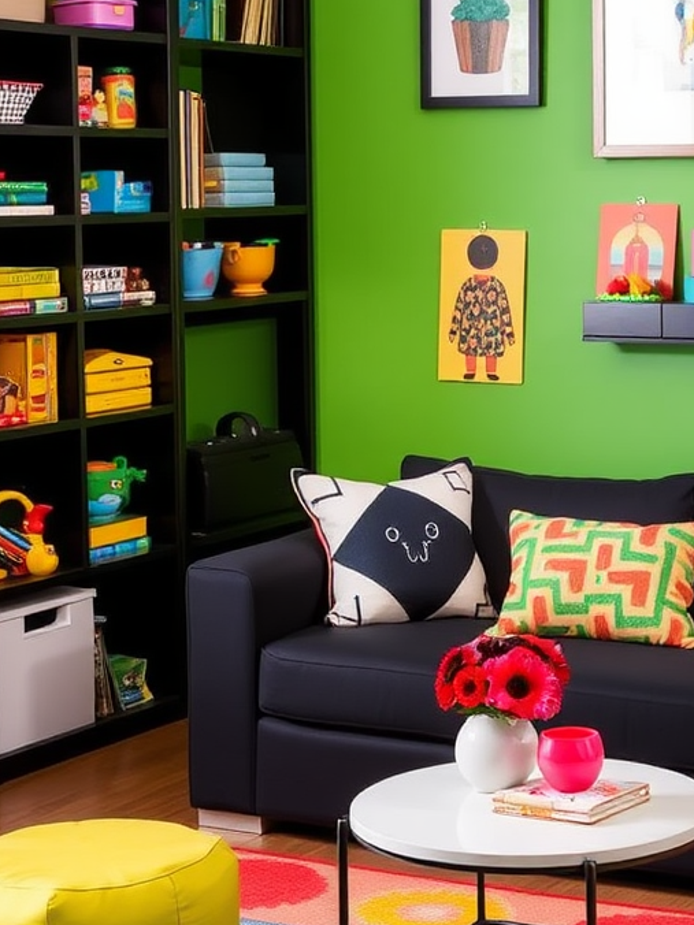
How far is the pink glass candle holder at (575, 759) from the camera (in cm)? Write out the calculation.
Edges: (571, 725), (570, 794)
Actual span ≈ 11.3 cm
Span in pixels = sqrt((571 - 570)^2 + (794 - 725)^2) = 69 px
Focal length ≈ 2030 px
Depth = focal length * actual span / span in pixels = 2030 * 11.3 / 69 = 332.4 cm
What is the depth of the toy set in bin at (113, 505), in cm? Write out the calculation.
Edges: (115, 457), (121, 559)
Actual span ≈ 25.8 cm
Span in pixels = sqrt((121 - 115)^2 + (559 - 457)^2) = 102 px
Depth = focal length * actual span / span in pixels = 2030 * 25.8 / 102 = 513.5 cm
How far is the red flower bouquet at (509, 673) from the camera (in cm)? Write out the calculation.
Edges: (437, 668), (568, 681)
Actual span ≈ 22.0 cm
Span in pixels = sqrt((568 - 437)^2 + (681 - 668)^2) = 132 px
Depth = focal length * actual span / span in pixels = 2030 * 22.0 / 132 = 338.3 cm
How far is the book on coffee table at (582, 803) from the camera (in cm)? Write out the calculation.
Edges: (491, 804), (648, 799)
Actual span ≈ 25.7 cm
Span in pixels = sqrt((648 - 491)^2 + (804 - 799)^2) = 157 px
Depth = focal length * actual span / span in pixels = 2030 * 25.7 / 157 = 332.3 cm
